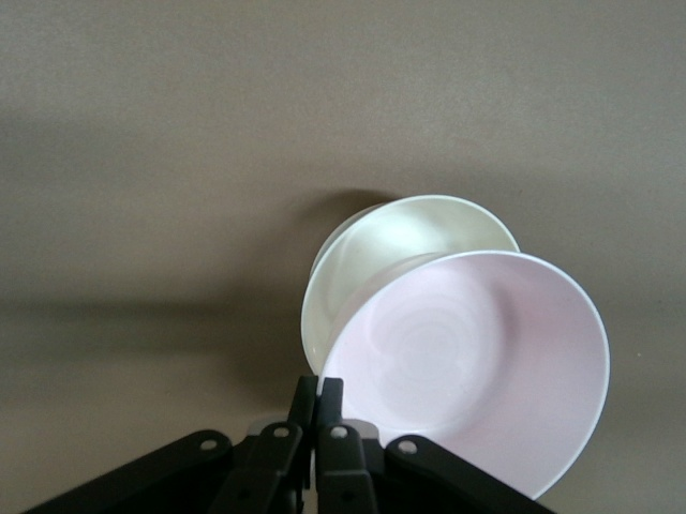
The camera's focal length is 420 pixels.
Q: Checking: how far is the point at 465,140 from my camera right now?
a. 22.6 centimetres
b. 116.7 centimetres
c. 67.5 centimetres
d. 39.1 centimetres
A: a
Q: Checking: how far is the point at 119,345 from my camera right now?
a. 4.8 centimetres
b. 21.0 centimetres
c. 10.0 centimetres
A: b
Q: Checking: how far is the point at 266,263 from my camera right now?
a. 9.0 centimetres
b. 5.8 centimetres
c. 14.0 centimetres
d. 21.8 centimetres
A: d
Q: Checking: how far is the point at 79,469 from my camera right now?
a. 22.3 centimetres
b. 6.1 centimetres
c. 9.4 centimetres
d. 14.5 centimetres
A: a
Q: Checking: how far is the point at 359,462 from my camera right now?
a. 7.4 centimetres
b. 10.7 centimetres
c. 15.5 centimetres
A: b
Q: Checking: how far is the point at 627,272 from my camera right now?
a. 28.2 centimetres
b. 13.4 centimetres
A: a
